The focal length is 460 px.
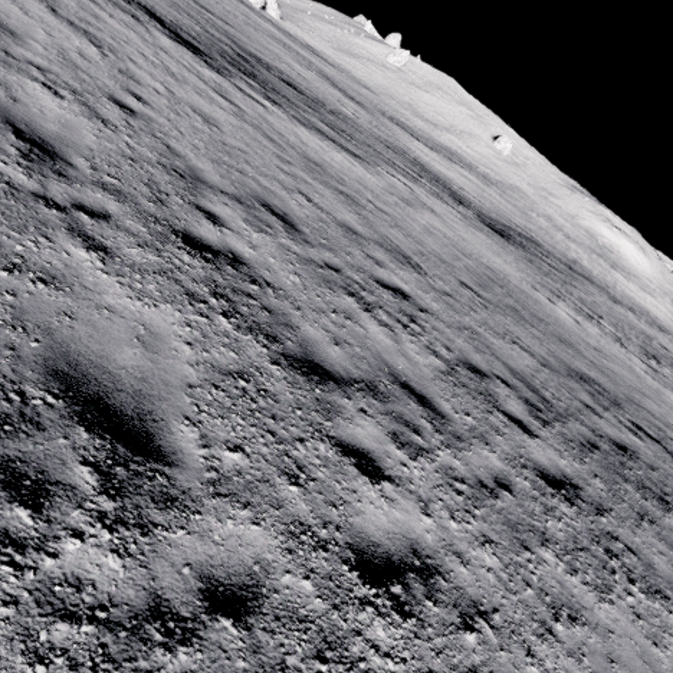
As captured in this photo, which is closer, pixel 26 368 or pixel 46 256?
pixel 26 368

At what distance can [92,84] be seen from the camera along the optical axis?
7.57 m

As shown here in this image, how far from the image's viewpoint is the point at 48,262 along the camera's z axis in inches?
151

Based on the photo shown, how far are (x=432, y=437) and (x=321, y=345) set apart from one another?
5.64 ft

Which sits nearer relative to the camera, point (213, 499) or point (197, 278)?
point (213, 499)

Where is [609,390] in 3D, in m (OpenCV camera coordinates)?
(7.22, 1.37, 13.35)

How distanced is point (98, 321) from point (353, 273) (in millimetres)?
5230

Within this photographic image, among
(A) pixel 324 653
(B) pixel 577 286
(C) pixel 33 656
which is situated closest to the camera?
(C) pixel 33 656

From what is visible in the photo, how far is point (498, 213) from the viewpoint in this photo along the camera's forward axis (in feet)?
126

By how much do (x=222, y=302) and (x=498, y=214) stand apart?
1429 inches

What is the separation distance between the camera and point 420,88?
77.2 m

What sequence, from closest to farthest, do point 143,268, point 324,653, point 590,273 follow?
point 324,653 → point 143,268 → point 590,273

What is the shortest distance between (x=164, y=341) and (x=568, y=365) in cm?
1152

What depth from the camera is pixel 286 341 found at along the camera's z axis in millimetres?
5336

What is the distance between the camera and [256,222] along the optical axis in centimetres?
742

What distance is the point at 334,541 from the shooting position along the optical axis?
3687mm

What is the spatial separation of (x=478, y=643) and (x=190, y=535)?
2476 millimetres

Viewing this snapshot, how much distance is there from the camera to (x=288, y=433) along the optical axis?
423 cm

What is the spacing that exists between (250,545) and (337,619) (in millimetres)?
746

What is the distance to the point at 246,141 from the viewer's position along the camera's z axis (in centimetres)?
1074

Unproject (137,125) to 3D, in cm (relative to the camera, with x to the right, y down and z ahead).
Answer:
(-344, -365, 739)

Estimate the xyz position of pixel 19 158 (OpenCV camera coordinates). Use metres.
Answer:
(-3.55, -1.99, 4.67)

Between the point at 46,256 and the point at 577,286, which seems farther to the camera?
the point at 577,286
